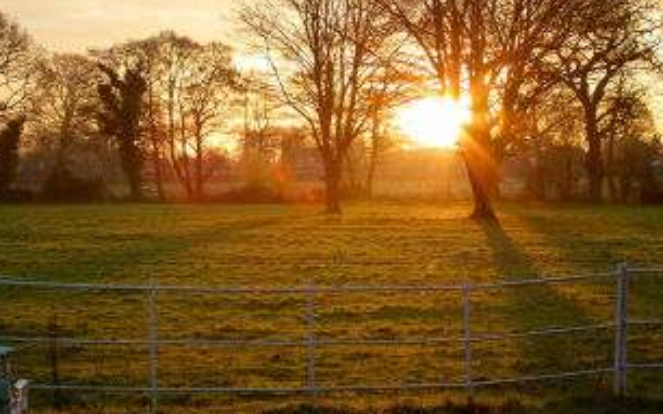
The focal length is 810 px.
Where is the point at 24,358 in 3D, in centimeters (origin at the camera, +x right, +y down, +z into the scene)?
(-425, 208, 1149)

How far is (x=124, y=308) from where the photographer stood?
606 inches

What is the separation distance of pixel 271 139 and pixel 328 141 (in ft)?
74.2

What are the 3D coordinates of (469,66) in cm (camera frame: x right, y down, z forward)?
(609, -624, 3543)

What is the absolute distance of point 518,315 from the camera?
48.4 feet

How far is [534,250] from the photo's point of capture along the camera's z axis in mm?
25850

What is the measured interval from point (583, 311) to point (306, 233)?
58.6 feet

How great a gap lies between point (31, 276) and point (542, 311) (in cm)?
1188

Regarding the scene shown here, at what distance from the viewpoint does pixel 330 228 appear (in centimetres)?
3381

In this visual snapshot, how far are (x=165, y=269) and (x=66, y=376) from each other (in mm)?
10366

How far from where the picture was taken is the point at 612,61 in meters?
34.4

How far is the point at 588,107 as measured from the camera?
50874 mm

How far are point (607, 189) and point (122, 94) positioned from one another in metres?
39.1

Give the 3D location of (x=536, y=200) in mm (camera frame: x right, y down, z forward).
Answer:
(14899, -537, 59202)

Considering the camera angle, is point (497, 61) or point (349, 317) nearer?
point (349, 317)

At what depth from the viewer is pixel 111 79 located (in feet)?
207

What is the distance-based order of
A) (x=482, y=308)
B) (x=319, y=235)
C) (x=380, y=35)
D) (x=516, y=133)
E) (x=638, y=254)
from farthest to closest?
(x=516, y=133), (x=380, y=35), (x=319, y=235), (x=638, y=254), (x=482, y=308)

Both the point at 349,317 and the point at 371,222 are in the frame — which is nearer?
the point at 349,317

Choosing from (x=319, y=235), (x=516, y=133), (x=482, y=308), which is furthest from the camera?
(x=516, y=133)

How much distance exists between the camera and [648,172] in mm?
57281

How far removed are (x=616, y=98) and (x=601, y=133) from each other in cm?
312

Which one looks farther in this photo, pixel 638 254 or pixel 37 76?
pixel 37 76

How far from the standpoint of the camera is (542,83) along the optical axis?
118 feet
